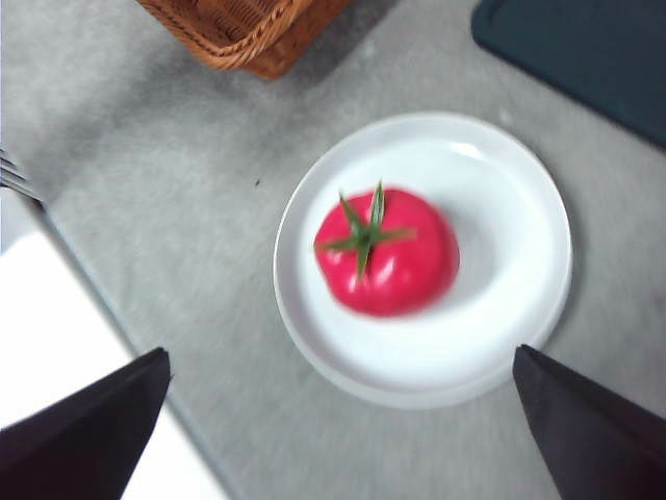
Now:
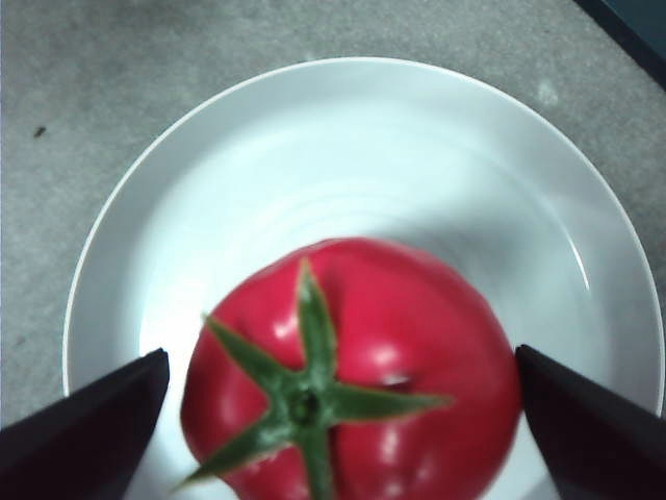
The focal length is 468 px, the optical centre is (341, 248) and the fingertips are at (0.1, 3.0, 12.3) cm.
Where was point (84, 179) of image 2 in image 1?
[278, 200]
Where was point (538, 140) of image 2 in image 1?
[495, 142]
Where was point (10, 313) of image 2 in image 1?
[247, 264]
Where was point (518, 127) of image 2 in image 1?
[485, 137]
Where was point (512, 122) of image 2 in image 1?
[482, 135]
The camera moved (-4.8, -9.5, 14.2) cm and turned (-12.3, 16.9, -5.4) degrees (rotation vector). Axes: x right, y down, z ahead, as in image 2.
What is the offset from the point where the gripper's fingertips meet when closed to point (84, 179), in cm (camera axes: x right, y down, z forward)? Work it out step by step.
In image 1: (278, 200)
Lens distortion: small
Without the rotation = (278, 200) rotated by (12.3, -16.9, 5.4) degrees = (130, 71)
Shift in y = 71 − 179 = -108 px
Pixels from centre = 71 − 248 = -177 px
Depth = (focal length × move down − pixels from centre × move ahead) / shift = (468 × (-9.5) − (-177) × 14.2) / (-108) = (-4446 − (-2513.4)) / (-108) = -1932.6 / (-108) = 17.9 cm
Right of the camera = (x − centre x) × depth / focal length = (84 − 341) × 17.9 / 468 = -9.8 cm
Down from the camera = (y − centre y) × depth / focal length = (179 − 248) × 17.9 / 468 = -2.6 cm
From the fingertips = (right, down, depth) − fingertips = (-9.8, -2.6, 17.9) − (0.1, 3.0, 12.3) = (-9.9, -5.6, 5.6) cm
Would the fingertips close on that exact spot? no
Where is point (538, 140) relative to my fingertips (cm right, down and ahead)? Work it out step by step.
In image 1: (495, 142)
Lens distortion: small
Without the rotation = (495, 142) rotated by (12.3, -16.9, 5.4) degrees = (371, 47)
Shift in x = 371 − 538 = -167 px
Pixels from centre = 371 − 341 = 30 px
Depth = (focal length × move right − pixels from centre × move ahead) / shift = (468 × (-4.8) − 30 × 14.2) / (-167) = (-2246.4 − 426) / (-167) = -2672.4 / (-167) = 16.0 cm
Right of the camera = (x − centre x) × depth / focal length = (538 − 341) × 16.0 / 468 = 6.7 cm
Down from the camera = (y − centre y) × depth / focal length = (140 − 248) × 16.0 / 468 = -3.7 cm
From the fingertips = (right, down, depth) − fingertips = (6.7, -3.7, 16.0) − (0.1, 3.0, 12.3) = (6.6, -6.7, 3.7) cm
Would the fingertips close on that exact spot? no
